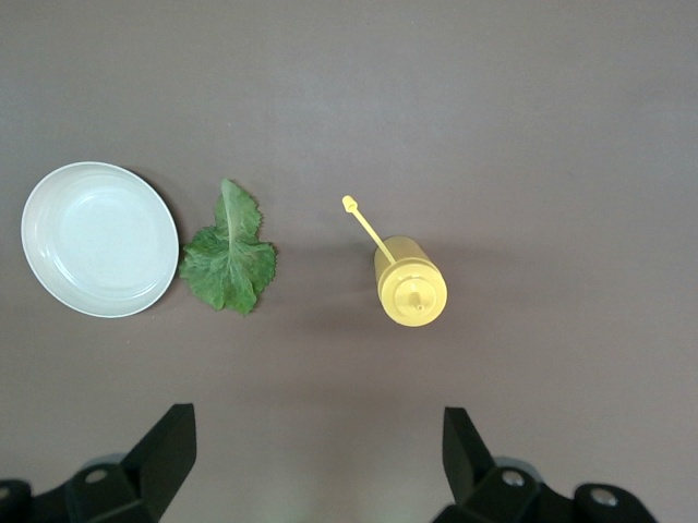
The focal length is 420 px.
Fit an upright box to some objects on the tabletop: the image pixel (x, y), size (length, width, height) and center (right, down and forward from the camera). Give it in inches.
- yellow cup with straw: [411, 290], [5.1, 2.4, 6.8], [1.8, -0.7, 18.1] in
- green lettuce leaf: [225, 265], [6.0, 4.4, 1.2], [-5.7, -0.4, 21.2] in
- white plate: [99, 239], [7.6, 7.5, 0.8], [-12.5, -1.0, 21.4] in

